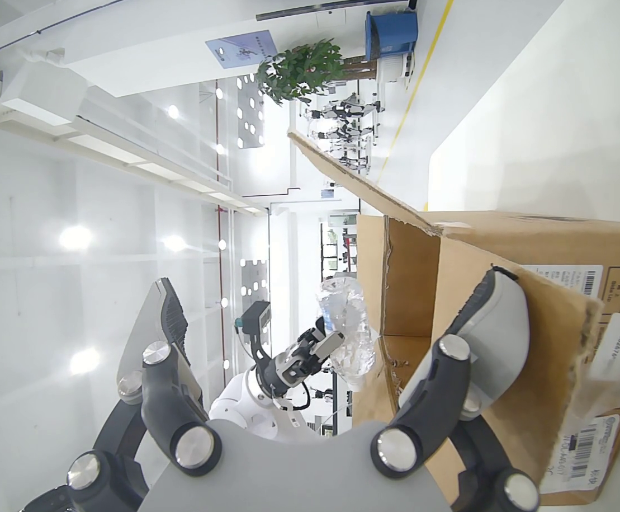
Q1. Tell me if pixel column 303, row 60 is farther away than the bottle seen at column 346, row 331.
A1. yes

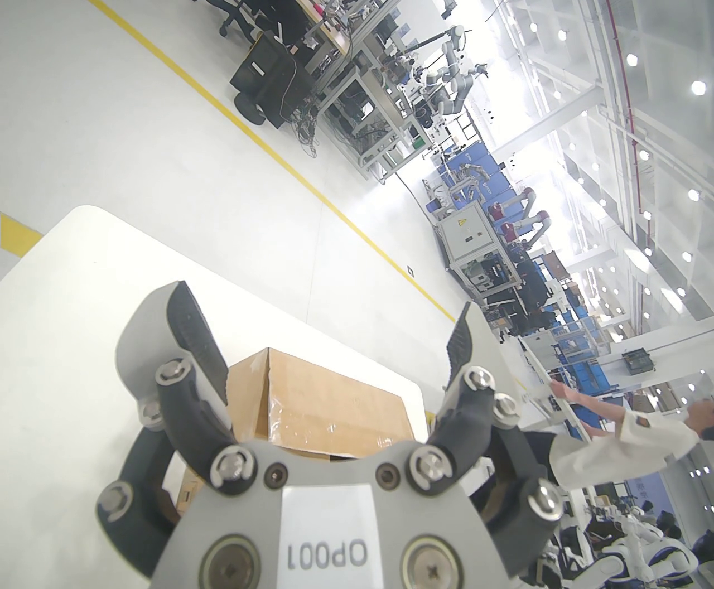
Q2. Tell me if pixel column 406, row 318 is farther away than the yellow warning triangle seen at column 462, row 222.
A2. no

